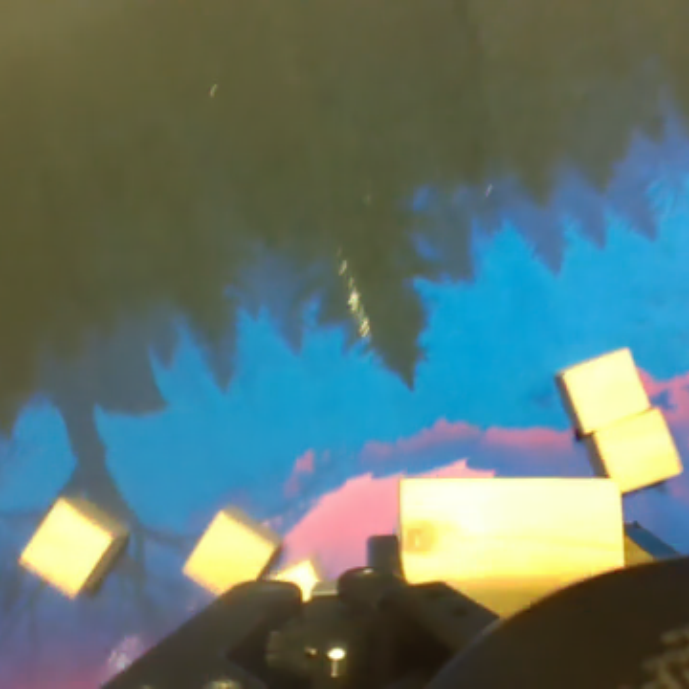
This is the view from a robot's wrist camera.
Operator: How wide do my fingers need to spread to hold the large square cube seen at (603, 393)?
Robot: Approximately 1.3 in.
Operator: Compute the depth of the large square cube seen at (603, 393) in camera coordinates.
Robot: About 15.2 in.
